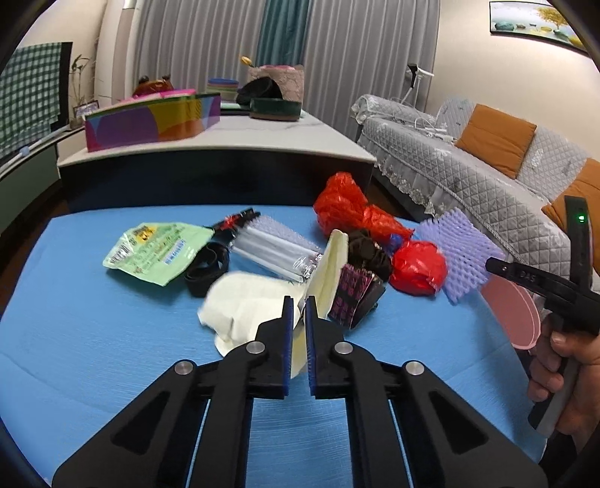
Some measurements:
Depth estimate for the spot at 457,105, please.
125.5 centimetres.
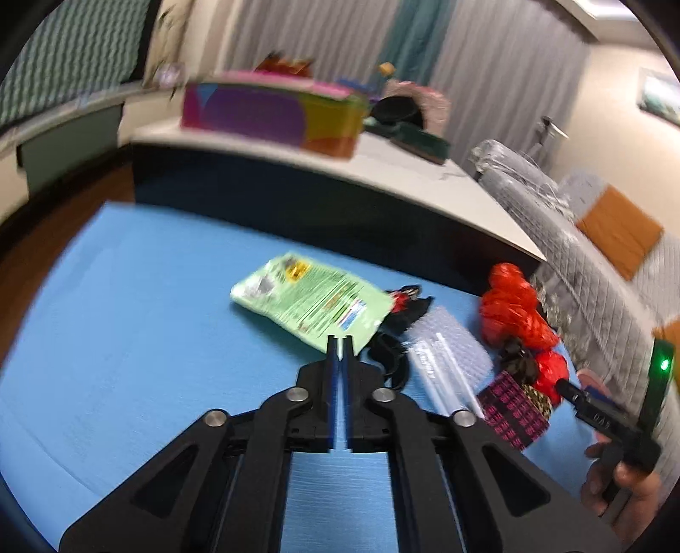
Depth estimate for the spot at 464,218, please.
26.4 centimetres.
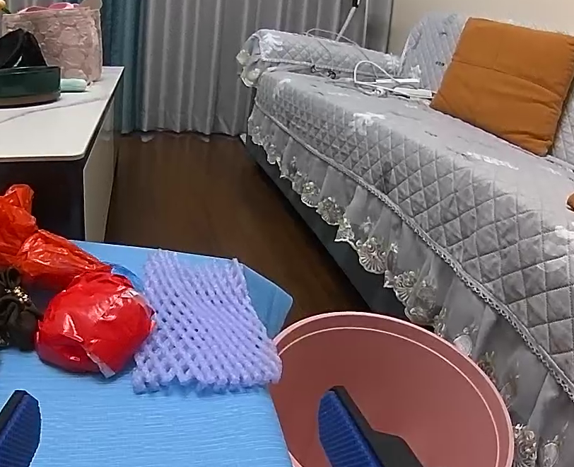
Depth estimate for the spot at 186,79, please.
209.6 centimetres.
